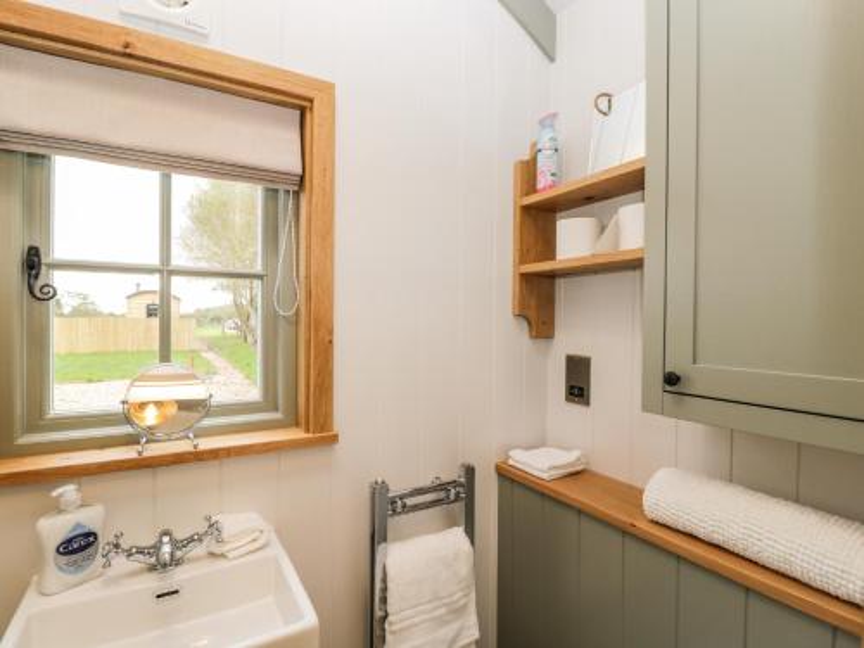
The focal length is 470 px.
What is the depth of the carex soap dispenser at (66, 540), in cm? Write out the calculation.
Opposite edges: (68, 483), (68, 589)
True size ≈ 20.2 cm
Apparent size = 589 - 483 = 106 px
Distance from the camera = focal length · true size / apparent size = 470 · 20.2 / 106 = 89.6 cm
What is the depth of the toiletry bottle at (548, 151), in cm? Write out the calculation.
Opposite edges: (546, 113), (548, 189)
True size ≈ 22.4 cm
Apparent size = √((548 - 546)² + (189 - 113)²) = 76 px
Distance from the camera = focal length · true size / apparent size = 470 · 22.4 / 76 = 138.5 cm
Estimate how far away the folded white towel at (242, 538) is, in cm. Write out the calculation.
Opposite edges: (209, 542), (268, 542)
True size ≈ 13.4 cm
Apparent size = 268 - 209 = 59 px
Distance from the camera = focal length · true size / apparent size = 470 · 13.4 / 59 = 106.7 cm
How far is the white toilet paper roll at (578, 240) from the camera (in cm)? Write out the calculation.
Opposite edges: (556, 234), (600, 234)
True size ≈ 12.7 cm
Apparent size = 600 - 556 = 44 px
Distance from the camera = focal length · true size / apparent size = 470 · 12.7 / 44 = 135.7 cm
